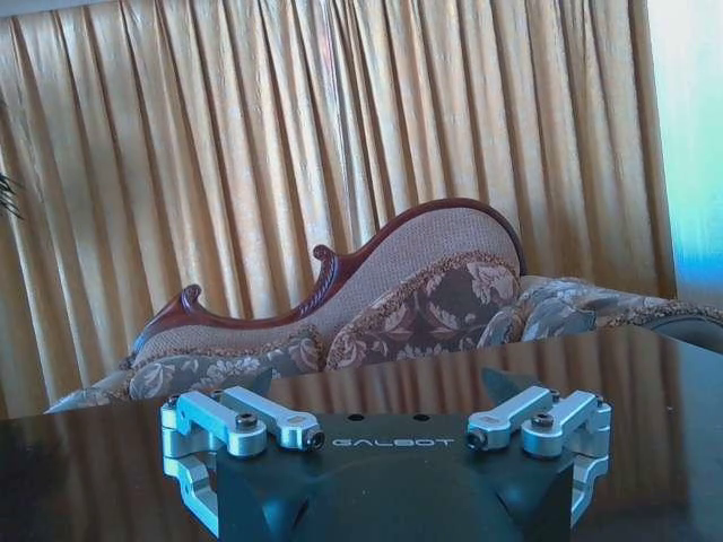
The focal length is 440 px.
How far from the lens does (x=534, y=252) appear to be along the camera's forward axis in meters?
2.367

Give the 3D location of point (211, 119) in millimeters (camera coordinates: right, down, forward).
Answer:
(-749, -799, 2276)

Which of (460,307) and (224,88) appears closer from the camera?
(460,307)

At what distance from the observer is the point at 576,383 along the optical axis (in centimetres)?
46.6

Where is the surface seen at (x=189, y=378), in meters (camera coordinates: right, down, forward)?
(-0.584, 0.368, 1.537)

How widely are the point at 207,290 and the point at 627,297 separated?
1924 mm

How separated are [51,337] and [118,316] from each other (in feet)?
1.175

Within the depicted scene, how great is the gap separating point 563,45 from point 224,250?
207.2 cm

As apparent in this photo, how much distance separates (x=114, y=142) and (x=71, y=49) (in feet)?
1.670

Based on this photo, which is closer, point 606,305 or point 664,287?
point 606,305

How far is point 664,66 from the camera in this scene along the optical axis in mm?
1838

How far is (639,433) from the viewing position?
354 millimetres

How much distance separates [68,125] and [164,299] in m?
1.024

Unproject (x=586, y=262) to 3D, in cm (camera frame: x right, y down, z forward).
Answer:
(122.1, -5.9, 233.5)

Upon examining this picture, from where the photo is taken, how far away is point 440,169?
2.341 meters

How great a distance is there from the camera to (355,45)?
2271 millimetres

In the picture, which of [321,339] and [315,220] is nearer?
[321,339]

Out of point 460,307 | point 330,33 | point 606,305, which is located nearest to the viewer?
point 606,305

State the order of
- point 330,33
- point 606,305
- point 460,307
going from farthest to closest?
1. point 330,33
2. point 460,307
3. point 606,305

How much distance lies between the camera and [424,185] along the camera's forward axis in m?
2.358

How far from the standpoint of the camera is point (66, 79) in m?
2.252

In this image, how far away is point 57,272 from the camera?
232.7 centimetres

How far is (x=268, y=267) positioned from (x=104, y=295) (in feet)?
2.966
